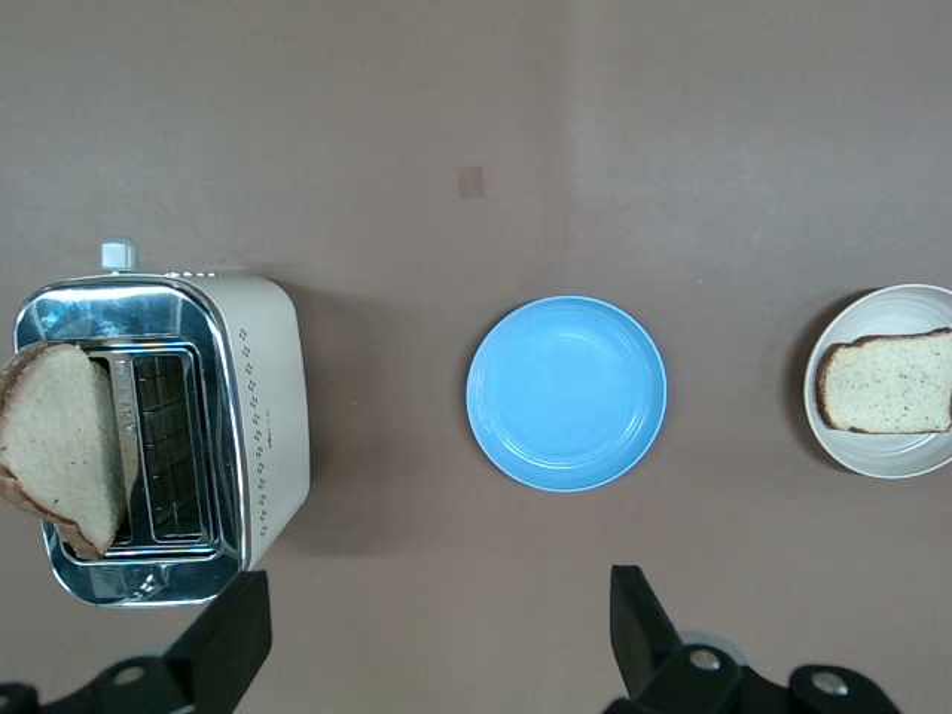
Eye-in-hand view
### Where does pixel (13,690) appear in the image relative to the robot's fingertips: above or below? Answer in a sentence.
In the image, pixel (13,690) is below the robot's fingertips.

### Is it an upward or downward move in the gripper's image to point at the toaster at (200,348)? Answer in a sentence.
Shift up, then it points at the toaster.

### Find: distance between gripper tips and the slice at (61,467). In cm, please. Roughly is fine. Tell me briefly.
My estimate: 34 centimeters.

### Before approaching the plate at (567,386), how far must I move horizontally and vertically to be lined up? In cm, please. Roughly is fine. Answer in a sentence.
It needs 10 centimeters right and 0 centimeters up.

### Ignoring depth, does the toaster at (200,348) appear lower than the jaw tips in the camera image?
No.

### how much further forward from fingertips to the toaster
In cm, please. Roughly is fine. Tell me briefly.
24 centimeters from the fingertips.

